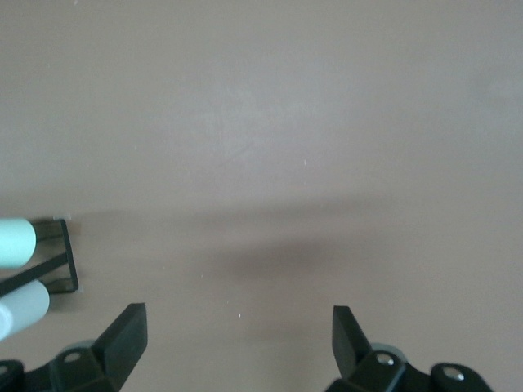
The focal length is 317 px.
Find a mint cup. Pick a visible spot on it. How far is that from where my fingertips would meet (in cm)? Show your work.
Where the fingertips would meet: pixel (242, 312), depth ≈ 16.4 cm
Mint cup: pixel (16, 243), depth ≈ 44.4 cm
Forward = object depth - fingertip depth = 44.4 - 16.4 = 28.0 cm
Right of the fingertips ≈ -33.9 cm
Down from the fingertips ≈ 0.5 cm
Total distance = sqrt(forward^2 + right^2 + down^2) = sqrt(28.0^2 + (-33.9)^2 + 0.5^2) = 44.0 cm
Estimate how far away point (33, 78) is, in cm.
51.5
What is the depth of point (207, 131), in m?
0.53
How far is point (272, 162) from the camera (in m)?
0.53
